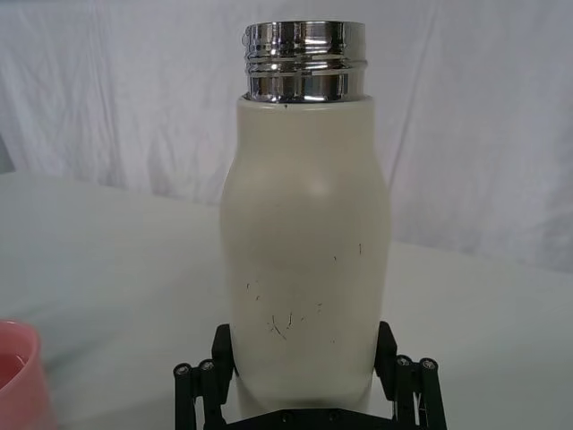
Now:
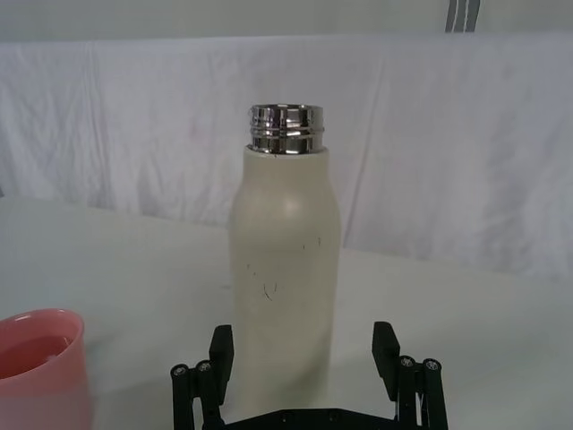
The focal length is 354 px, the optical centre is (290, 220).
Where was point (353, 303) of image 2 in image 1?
[385, 305]
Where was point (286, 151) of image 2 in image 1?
[305, 98]
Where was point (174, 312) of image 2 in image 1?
[174, 309]
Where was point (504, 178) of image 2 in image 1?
out of view
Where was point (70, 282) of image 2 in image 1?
[64, 268]
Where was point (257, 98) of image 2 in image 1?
hidden
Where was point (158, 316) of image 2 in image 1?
[156, 313]
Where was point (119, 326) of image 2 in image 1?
[110, 324]
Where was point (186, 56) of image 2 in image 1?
[198, 12]
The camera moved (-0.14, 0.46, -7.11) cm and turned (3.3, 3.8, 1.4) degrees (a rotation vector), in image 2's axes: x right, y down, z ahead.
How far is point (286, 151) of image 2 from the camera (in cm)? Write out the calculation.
Match in image 1: (305, 98)
Lens distortion: small
Without the rotation = (305, 98) rotated by (-3.3, -3.8, -1.4) degrees = (279, 120)
Parallax in y = 120 - 151 = -31 px
Pixels from centre = 120 - 220 = -100 px
Depth = (focal length * move down - pixels from centre * move ahead) / parallax = (354 * 0.46 - (-100) * (-7.11)) / (-31) = (162.84 - 711) / (-31) = -548.16 / (-31) = 17.7 cm
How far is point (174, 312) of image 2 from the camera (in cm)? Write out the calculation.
Match in image 1: (174, 309)
Lens distortion: small
Without the rotation = (174, 309) rotated by (-3.3, -3.8, -1.4) degrees = (148, 337)
Parallax in x = 148 - 174 = -26 px
Pixels from centre = 148 - 290 = -142 px
Depth = (focal length * move right - pixels from centre * move ahead) / parallax = (354 * (-0.14) - (-142) * (-7.11)) / (-26) = (-49.56 - 1009.62) / (-26) = -1059.18 / (-26) = 40.7 cm
